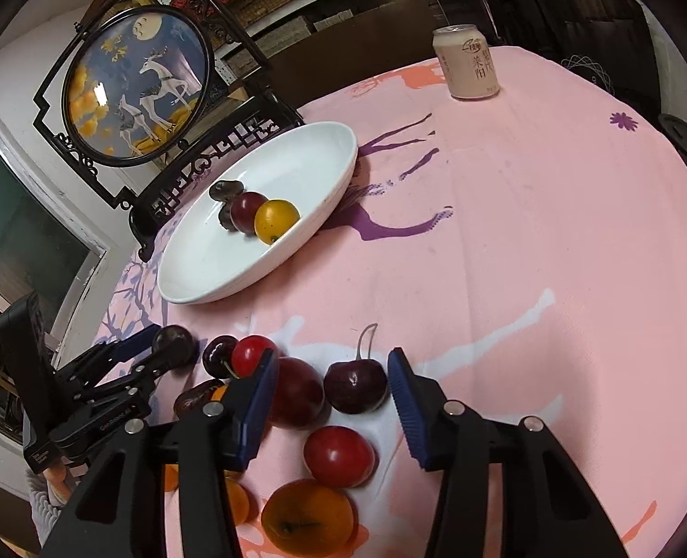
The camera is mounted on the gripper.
Which of pixel (459, 96) and pixel (153, 188) is at the front, depth-wise?
Answer: pixel (459, 96)
Which is closer to the camera if you compare pixel (269, 357) and pixel (227, 111)?
Answer: pixel (269, 357)
How far from the camera would you say pixel (378, 181) is? No need to be exact.
Answer: 23 cm
Estimate depth: pixel (152, 421). No need to be exact.
Answer: 19 cm
What depth does the camera see pixel (209, 322) at? No need to be exact.
Answer: 23 cm
Could you tell me how far apart pixel (209, 322) and pixel (152, 421) really are? No need to be exact.
Answer: 12 cm
